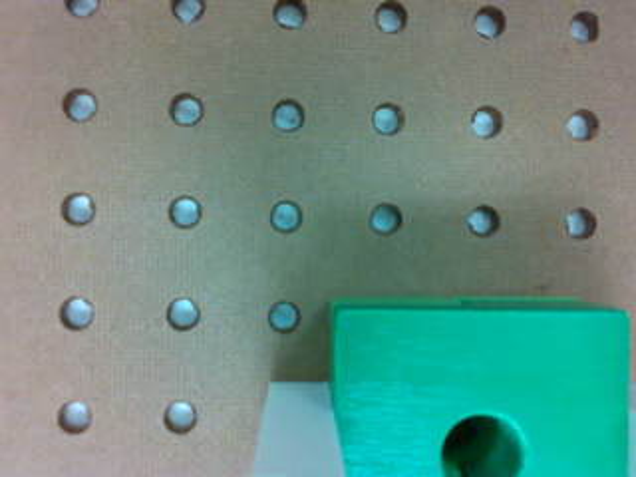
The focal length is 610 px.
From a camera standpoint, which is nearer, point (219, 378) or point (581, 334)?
point (581, 334)

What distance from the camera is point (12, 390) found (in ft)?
0.491

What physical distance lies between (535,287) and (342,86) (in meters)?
0.072

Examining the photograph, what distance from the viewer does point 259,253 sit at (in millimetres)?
154

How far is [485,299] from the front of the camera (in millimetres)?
150

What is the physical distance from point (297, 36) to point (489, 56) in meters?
0.050

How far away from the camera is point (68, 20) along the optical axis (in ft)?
0.492

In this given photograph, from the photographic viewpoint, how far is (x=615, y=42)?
160 millimetres

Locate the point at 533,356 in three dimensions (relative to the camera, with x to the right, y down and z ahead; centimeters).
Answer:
(4.5, 2.5, 12.8)

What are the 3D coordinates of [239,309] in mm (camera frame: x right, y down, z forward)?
(-20, 18, 154)

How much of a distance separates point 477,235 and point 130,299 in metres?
0.090

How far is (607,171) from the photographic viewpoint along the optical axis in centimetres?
16.0

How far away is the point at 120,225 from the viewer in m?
0.151

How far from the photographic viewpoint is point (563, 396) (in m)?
0.128

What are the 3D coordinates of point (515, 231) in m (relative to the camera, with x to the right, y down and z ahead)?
(0.051, -0.001, 0.159)

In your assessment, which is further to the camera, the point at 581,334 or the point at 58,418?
the point at 58,418

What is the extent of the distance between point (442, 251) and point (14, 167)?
0.108 meters

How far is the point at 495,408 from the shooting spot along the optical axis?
0.128 meters

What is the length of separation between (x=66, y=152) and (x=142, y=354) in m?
0.053

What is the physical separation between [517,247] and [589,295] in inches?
0.90
